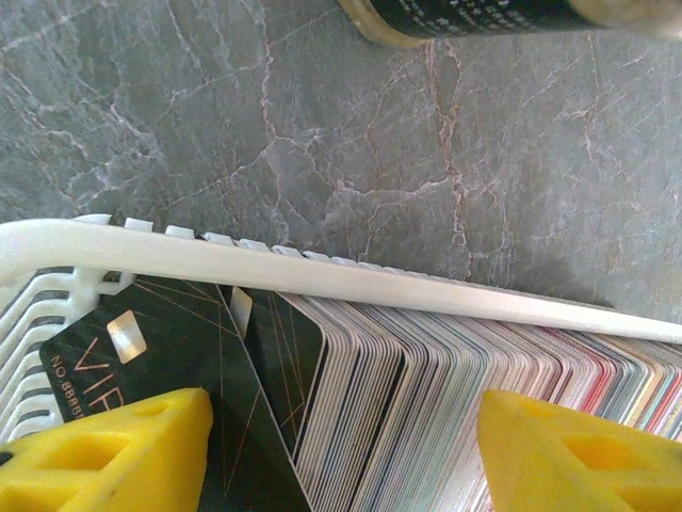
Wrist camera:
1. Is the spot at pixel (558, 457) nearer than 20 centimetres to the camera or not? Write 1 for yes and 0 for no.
1
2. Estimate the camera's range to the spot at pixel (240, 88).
10.4 centimetres
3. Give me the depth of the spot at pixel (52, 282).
7.8 centimetres
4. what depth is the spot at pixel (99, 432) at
7.1 centimetres
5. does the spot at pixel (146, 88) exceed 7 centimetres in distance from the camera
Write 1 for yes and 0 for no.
1
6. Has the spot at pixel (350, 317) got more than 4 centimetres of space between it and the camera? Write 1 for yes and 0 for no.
1
